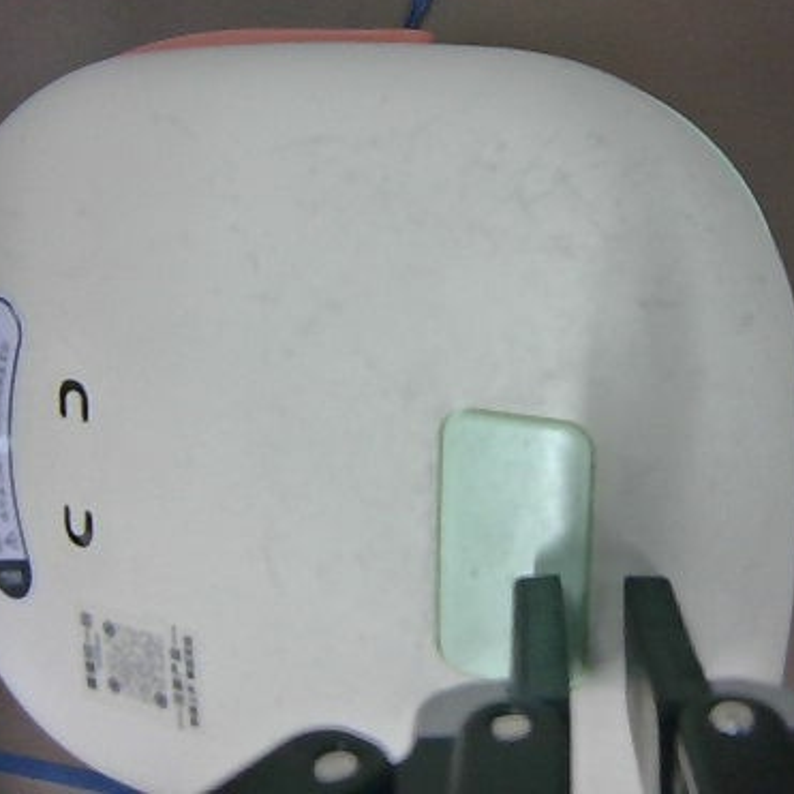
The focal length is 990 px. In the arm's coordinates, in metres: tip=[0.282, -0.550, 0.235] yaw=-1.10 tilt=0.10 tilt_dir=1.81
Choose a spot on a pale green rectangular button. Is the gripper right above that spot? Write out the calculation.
Pale green rectangular button: at (514, 518)
Spot straight below the gripper: (598, 562)
Offset right in the picture ≈ -0.016 m
Offset up in the picture ≈ 0.010 m
Picture right, in the arm's axes = (cos(yaw), sin(yaw)) = (cos(-1.10), sin(-1.10)) = (0.454, -0.891)
Picture up, in the arm's axes = (-sin(yaw), cos(yaw)) = (0.891, 0.454)
Move = offset right · picture right + offset up · picture up = -0.016 · (0.454, -0.891) + 0.010 · (0.891, 0.454) = (0.002, 0.019) m
New position = tip + move = (0.282, -0.550) + (0.002, 0.019) = (0.284, -0.531) m
Distance to move = √(0.002² + 0.019²) = 0.019 m
Lined up (within 0.02 m)? 0.019 < 0.02, so yes
